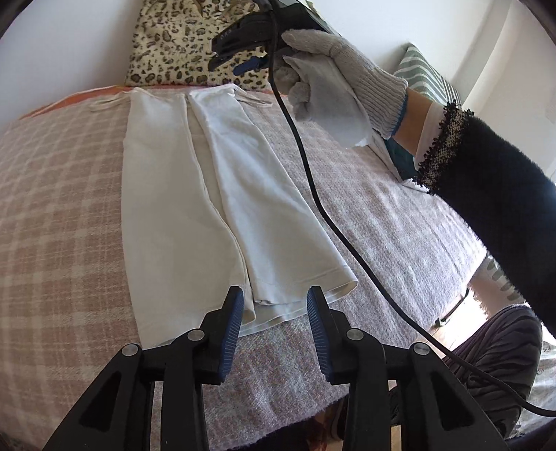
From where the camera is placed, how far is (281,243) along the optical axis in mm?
207

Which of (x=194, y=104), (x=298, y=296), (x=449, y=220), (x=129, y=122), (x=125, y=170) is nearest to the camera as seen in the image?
(x=298, y=296)

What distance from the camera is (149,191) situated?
19.5 centimetres

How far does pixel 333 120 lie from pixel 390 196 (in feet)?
0.69

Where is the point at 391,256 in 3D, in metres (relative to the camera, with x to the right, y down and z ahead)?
(0.140, 0.037, 0.250)

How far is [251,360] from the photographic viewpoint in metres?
0.13

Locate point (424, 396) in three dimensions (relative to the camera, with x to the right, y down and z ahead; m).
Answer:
(0.043, 0.049, 0.041)

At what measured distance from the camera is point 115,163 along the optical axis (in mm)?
208

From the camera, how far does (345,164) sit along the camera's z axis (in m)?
0.37

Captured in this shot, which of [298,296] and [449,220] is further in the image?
[449,220]

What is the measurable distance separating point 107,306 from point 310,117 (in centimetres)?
23.8

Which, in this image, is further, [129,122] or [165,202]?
[129,122]

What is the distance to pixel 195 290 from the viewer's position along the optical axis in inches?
6.09

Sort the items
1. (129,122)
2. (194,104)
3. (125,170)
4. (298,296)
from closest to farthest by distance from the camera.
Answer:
1. (298,296)
2. (125,170)
3. (129,122)
4. (194,104)

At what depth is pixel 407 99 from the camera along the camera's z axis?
148mm

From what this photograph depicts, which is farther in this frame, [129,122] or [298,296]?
[129,122]

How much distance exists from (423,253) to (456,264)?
108 mm

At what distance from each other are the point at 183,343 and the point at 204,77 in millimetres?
559

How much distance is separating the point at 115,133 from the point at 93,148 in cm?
4.4

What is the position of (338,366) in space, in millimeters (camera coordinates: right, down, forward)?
(20, 47, 62)

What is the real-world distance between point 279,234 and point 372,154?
1.194 ft

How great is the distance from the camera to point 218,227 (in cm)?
19.7

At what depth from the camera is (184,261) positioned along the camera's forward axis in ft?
0.55
